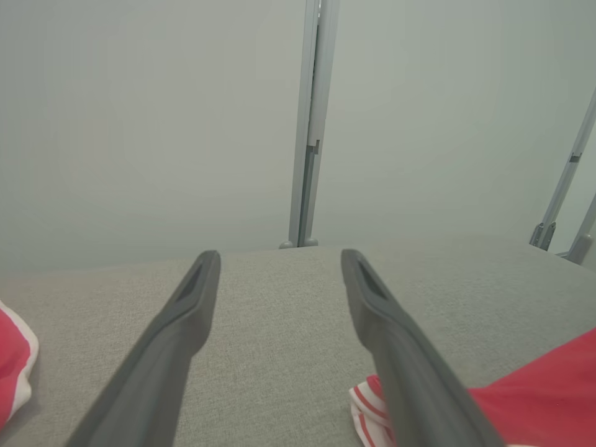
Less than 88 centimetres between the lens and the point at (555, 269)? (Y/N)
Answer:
Y.
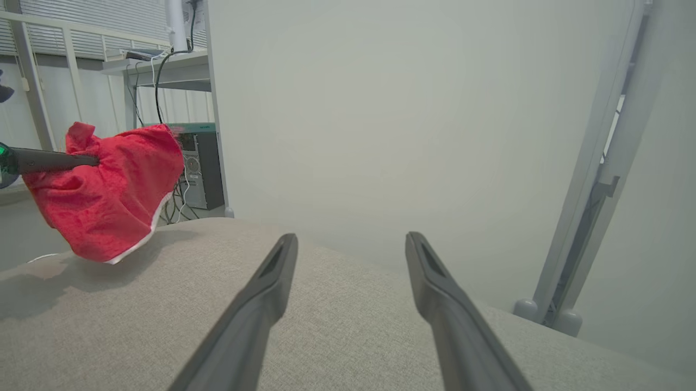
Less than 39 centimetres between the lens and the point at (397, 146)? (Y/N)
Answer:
N.
